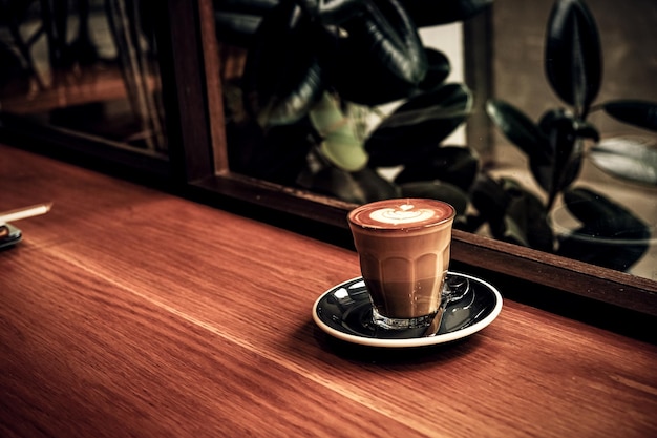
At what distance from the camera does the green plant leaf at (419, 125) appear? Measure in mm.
1594 mm
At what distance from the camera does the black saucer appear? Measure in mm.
881 mm
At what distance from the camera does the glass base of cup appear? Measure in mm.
883 mm
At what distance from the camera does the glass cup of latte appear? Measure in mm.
853 mm
